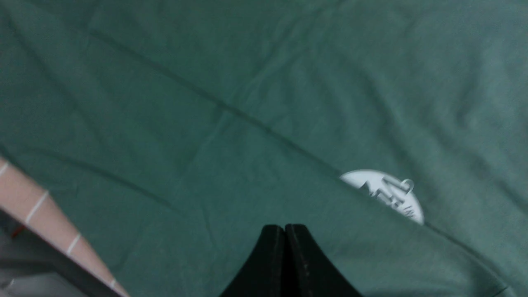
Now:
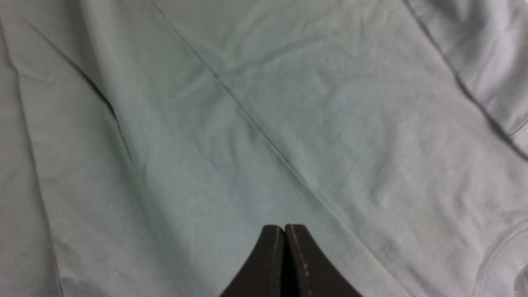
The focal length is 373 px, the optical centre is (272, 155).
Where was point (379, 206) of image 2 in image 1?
[468, 128]
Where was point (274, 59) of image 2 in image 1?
out of view
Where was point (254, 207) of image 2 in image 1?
[343, 130]
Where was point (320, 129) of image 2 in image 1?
[407, 55]
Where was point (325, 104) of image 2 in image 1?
[412, 30]
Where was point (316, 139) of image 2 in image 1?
[403, 65]
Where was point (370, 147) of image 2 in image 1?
[459, 71]
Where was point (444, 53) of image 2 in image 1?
out of view
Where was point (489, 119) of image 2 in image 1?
out of view
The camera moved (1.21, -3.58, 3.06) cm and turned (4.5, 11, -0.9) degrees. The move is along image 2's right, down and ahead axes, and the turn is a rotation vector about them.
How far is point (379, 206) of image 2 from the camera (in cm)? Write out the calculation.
Match in image 1: (468, 128)
Lens distortion: small
Without the rotation = (468, 128) rotated by (-4.5, -11, 0.9) degrees = (384, 161)
Disparity in y = 161 - 206 = -45 px
Pixels from centre = 161 - 155 = 6 px
Depth = (focal length × move down - pixels from centre × move ahead) / disparity = (373 × (-3.58) - 6 × 3.06) / (-45) = (-1335.34 - 18.36) / (-45) = -1353.7 / (-45) = 30.1 cm
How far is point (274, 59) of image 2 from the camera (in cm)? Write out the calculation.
Match in image 1: out of view, so can't triangulate
Depth ≈ 31.7 cm
